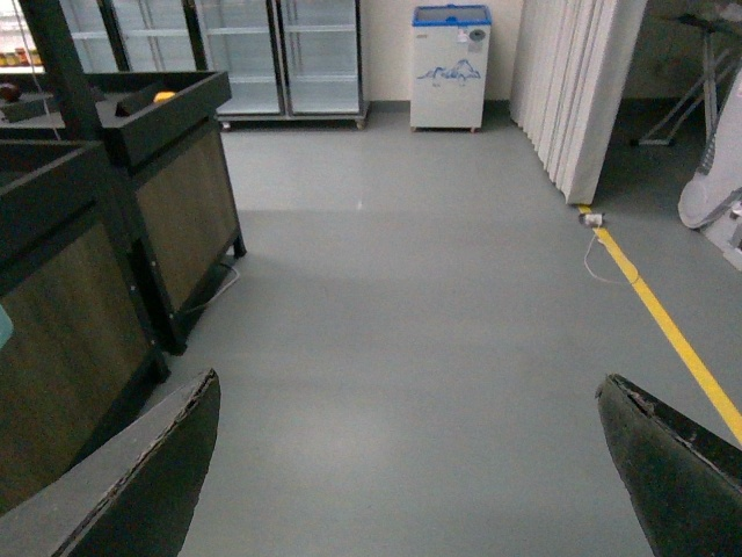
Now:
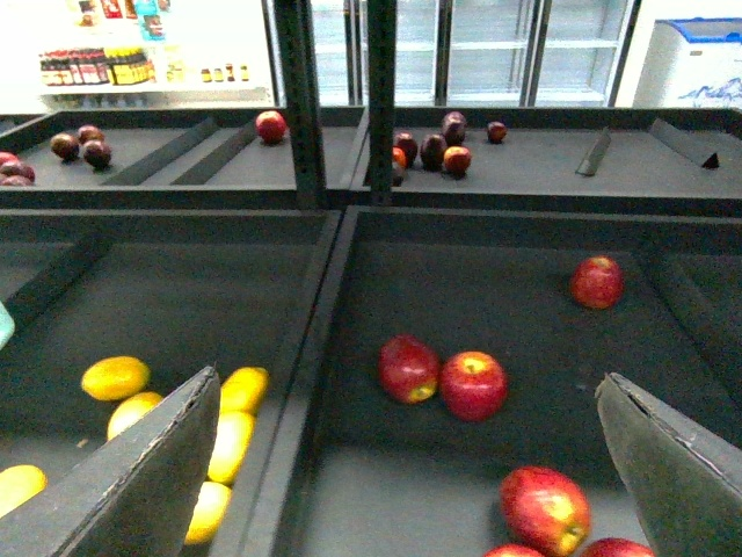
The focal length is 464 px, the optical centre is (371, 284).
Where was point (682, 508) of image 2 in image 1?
on the gripper
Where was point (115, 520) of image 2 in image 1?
on the gripper
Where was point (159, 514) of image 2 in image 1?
on the gripper
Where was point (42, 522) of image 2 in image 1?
on the gripper
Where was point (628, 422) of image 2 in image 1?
on the gripper
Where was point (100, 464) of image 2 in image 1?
on the gripper
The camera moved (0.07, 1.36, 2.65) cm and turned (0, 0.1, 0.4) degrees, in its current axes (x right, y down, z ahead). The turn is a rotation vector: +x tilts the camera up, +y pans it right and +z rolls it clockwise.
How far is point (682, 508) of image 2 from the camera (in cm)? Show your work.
Same point in image 1: it moves with the camera, so can't triangulate
Depth ≈ 7.7 cm
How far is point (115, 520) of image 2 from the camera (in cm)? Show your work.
Same point in image 1: it moves with the camera, so can't triangulate
Depth ≈ 6.6 cm
